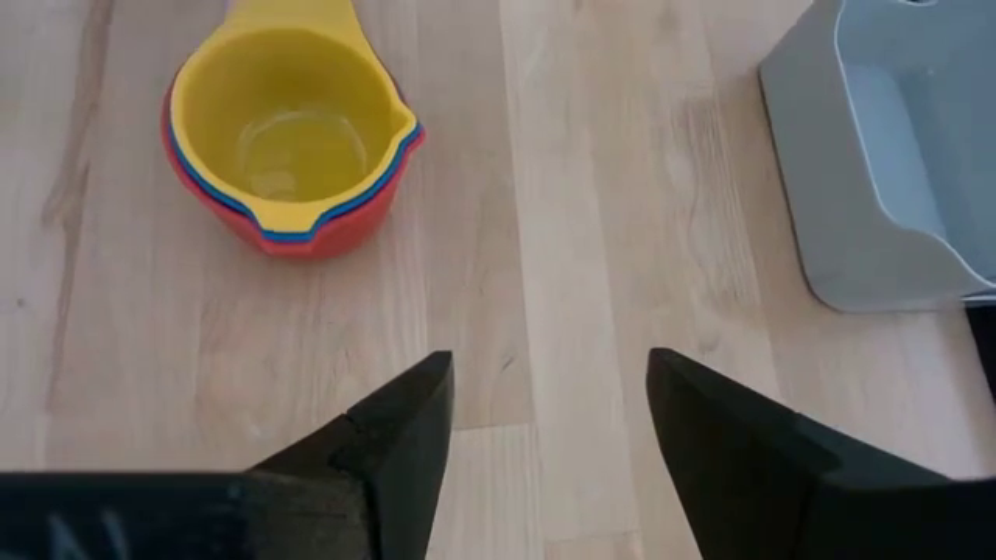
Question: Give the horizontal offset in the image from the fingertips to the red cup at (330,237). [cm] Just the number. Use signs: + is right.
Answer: -7.4

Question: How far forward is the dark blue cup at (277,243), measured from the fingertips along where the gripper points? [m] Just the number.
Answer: 0.069

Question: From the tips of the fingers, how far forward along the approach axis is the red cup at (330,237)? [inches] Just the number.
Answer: 3.5

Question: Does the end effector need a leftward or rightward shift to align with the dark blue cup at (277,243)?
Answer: left

